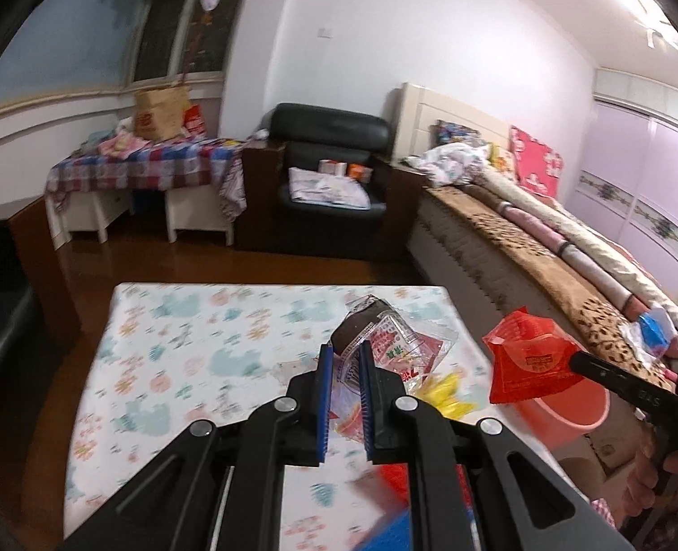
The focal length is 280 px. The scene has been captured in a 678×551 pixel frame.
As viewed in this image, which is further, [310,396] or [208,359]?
[208,359]

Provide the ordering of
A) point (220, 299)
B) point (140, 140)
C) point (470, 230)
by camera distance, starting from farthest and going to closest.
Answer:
point (140, 140) > point (470, 230) > point (220, 299)

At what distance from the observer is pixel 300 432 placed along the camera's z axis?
0.07m

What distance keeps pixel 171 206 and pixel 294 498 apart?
1.46m

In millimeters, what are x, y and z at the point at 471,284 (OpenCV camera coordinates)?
(506, 33, 972)

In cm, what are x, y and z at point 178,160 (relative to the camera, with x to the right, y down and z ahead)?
(-75.6, -54.3, 106.4)

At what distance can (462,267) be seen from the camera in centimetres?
103.0

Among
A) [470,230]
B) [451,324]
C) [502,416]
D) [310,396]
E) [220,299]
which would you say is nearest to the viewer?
[310,396]

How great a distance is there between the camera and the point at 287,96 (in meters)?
1.55

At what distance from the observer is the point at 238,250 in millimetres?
1377

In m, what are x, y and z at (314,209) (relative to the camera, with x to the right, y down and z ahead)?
(-0.109, -0.300, 1.223)

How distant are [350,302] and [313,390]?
0.31 m

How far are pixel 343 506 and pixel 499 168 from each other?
220.4cm

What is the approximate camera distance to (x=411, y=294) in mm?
433

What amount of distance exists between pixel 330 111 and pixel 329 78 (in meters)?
0.27

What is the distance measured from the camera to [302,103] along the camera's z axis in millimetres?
1590

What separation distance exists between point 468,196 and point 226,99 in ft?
5.21

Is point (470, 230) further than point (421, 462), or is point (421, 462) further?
point (470, 230)

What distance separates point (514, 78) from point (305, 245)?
2263mm

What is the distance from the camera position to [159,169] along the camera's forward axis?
106.0 centimetres

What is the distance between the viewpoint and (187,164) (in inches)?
42.84

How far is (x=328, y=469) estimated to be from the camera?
0.641 ft
